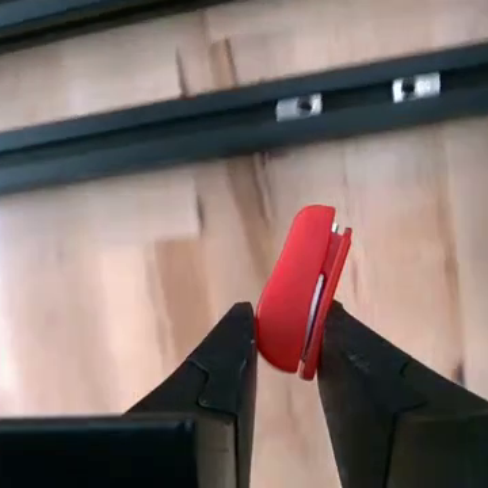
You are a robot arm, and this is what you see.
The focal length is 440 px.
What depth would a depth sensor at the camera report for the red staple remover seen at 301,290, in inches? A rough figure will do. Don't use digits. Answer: Four inches
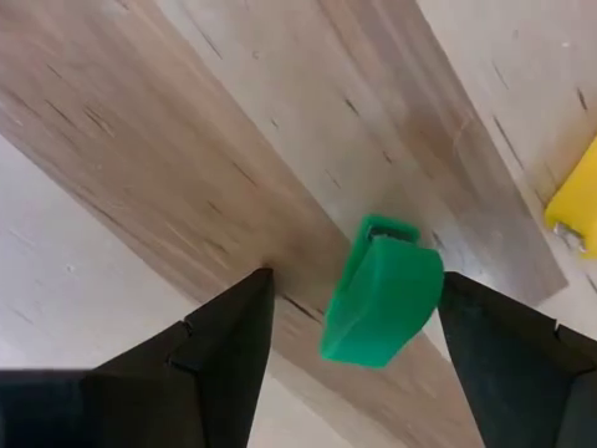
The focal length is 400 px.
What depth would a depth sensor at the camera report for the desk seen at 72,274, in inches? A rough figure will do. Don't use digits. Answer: Four inches
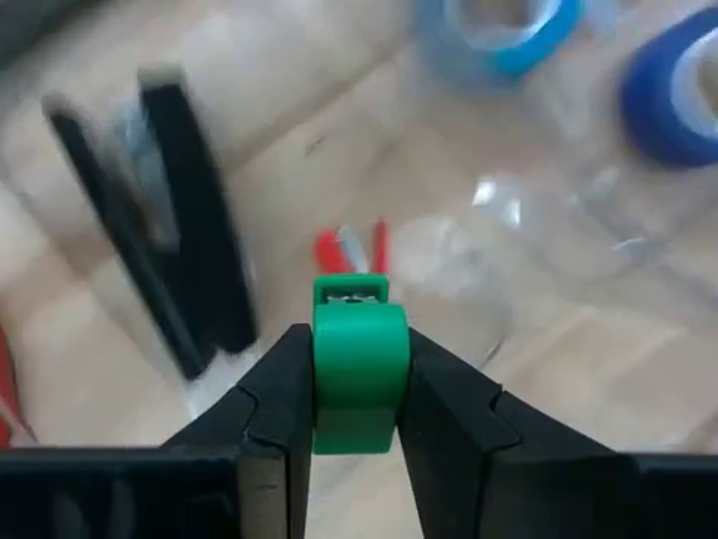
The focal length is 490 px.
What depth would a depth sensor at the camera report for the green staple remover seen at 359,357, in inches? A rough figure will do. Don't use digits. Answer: Three inches
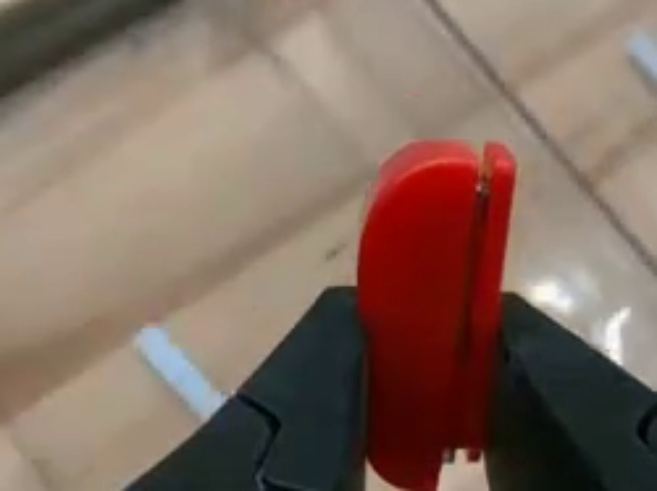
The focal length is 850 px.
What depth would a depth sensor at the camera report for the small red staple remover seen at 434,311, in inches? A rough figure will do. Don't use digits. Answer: Four inches
